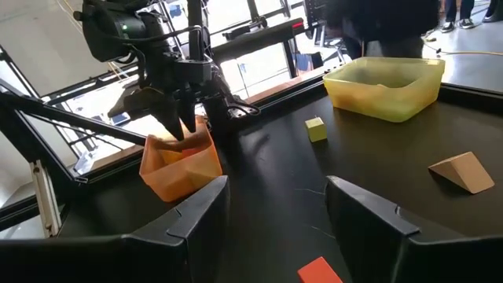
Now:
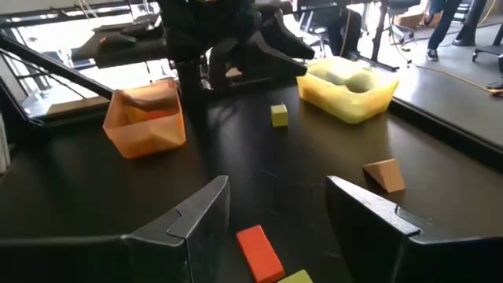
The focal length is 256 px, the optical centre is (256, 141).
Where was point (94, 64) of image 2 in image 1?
[129, 117]
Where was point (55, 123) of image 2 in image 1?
[98, 178]
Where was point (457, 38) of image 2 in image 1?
[487, 14]
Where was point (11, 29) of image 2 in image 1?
[61, 103]
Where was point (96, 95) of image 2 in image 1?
[132, 145]
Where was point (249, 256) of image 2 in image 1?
out of view
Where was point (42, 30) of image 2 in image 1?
[86, 98]
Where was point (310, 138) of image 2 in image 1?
[356, 147]
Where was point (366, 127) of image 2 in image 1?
[419, 123]
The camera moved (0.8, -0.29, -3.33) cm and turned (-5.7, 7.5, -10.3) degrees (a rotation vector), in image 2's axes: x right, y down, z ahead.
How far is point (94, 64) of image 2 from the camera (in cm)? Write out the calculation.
Same point in image 1: (129, 117)
Lens distortion: small
Corrected for the turn = (129, 117) rotated by (5.7, -7.5, 10.3) degrees = (91, 60)
Parallax in y = 60 - 64 = -4 px, too small to triangulate
Estimated depth ≈ 92.1 cm
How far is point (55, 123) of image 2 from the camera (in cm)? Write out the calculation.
Same point in image 1: (98, 178)
Lens distortion: small
Corrected for the turn = (98, 178) rotated by (5.7, -7.5, 10.3) degrees = (46, 120)
Parallax in x = 46 - 55 = -9 px, too small to triangulate
Estimated depth ≈ 54.6 cm
